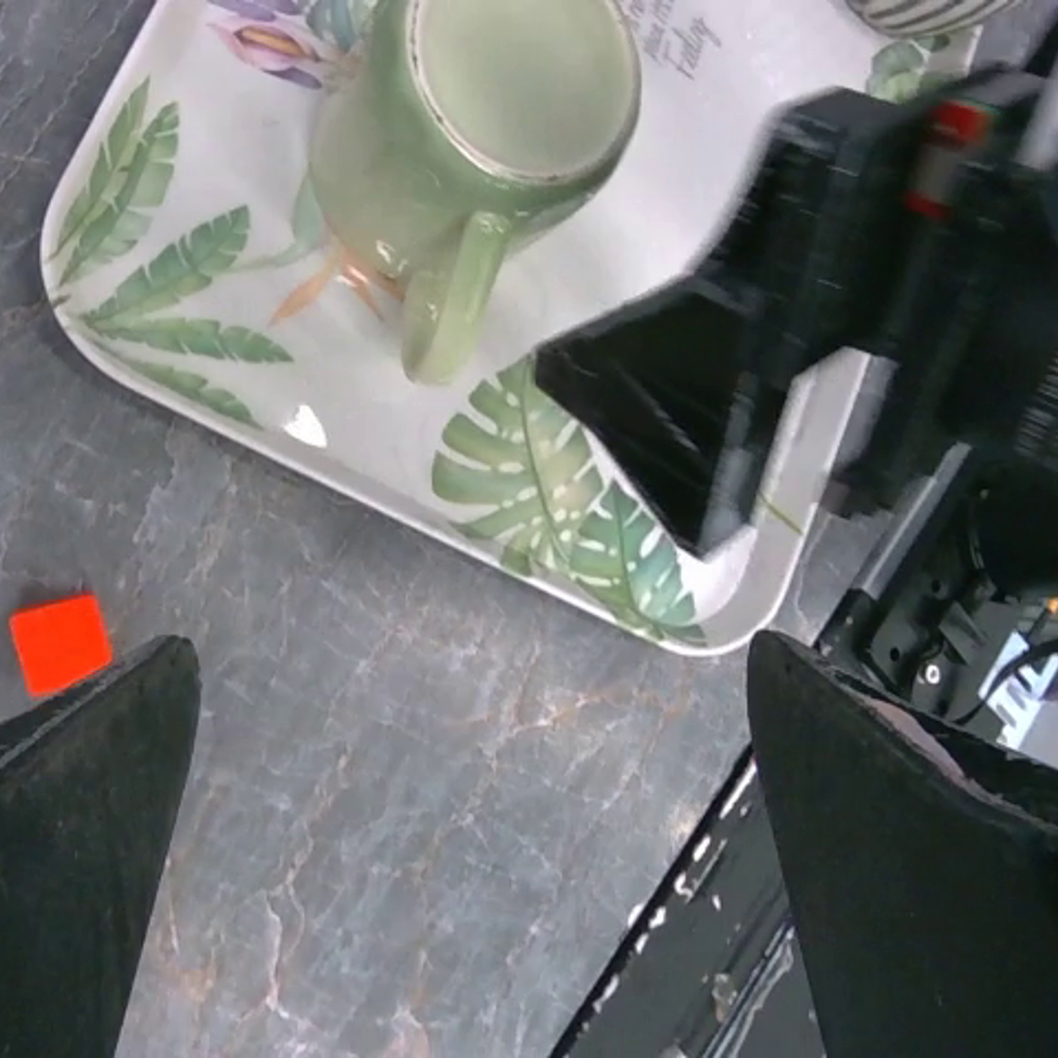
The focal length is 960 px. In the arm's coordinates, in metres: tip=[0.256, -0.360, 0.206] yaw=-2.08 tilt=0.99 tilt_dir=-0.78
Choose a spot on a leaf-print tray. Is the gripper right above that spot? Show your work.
Leaf-print tray: at (221, 309)
Spot straight below the gripper: (263, 614)
Error right in the image ≈ -0.016 m
Error up in the image ≈ 0.103 m
Image right, in the arm's axes = (cos(yaw), sin(yaw)) = (cos(-2.08), sin(-2.08)) = (-0.487, -0.873)
Image up, in the arm's axes = (-sin(yaw), cos(yaw)) = (0.873, -0.487)
Move = error right · image right + error up · image up = -0.016 · (-0.487, -0.873) + 0.103 · (0.873, -0.487) = (0.098, -0.036) m
Goal = tip + move = (0.256, -0.360) + (0.098, -0.036) = (0.354, -0.396) m
Length of the move = √(0.098² + (-0.036)²) = 0.104 m
Lined up (within 0.02 m)? 0.104 ≥ 0.02, so no
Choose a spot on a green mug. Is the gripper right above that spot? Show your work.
Green mug: at (474, 131)
Spot straight below the gripper: (263, 614)
Error right in the image ≈ 0.040 m
Error up in the image ≈ 0.134 m
Image right, in the arm's axes = (cos(yaw), sin(yaw)) = (cos(-2.08), sin(-2.08)) = (-0.487, -0.873)
Image up, in the arm's axes = (-sin(yaw), cos(yaw)) = (0.873, -0.487)
Move = error right · image right + error up · image up = 0.040 · (-0.487, -0.873) + 0.134 · (0.873, -0.487) = (0.098, -0.100) m
Goal = tip + move = (0.256, -0.360) + (0.098, -0.100) = (0.354, -0.460) m
Length of the move = √(0.098² + (-0.100)²) = 0.140 m
Lined up (within 0.02 m)? 0.140 ≥ 0.02, so no
